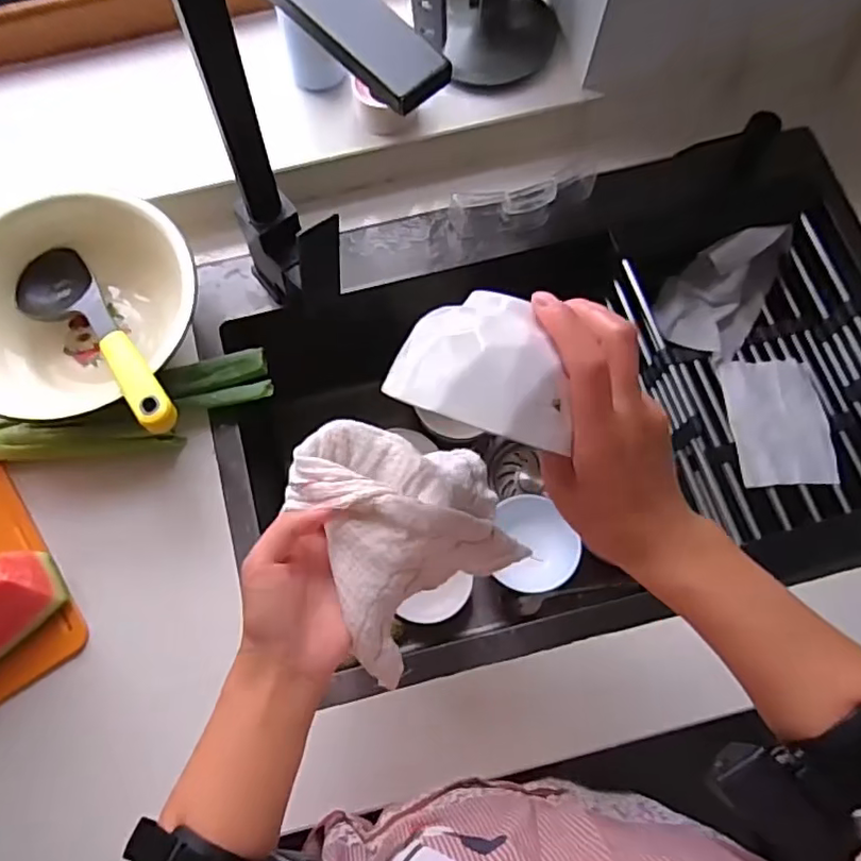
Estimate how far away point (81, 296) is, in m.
0.529
